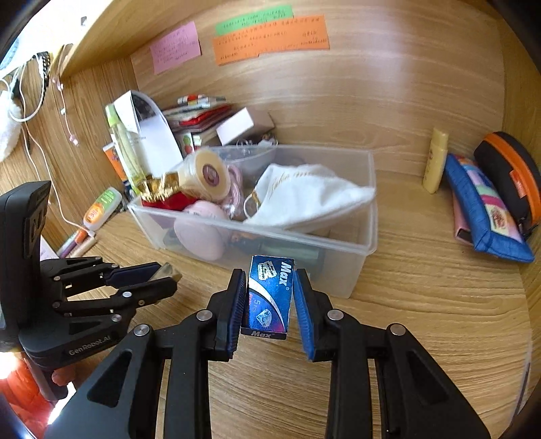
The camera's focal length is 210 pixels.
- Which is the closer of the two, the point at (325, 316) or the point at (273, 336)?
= point at (325, 316)
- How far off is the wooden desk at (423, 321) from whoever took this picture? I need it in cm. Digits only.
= 12.7
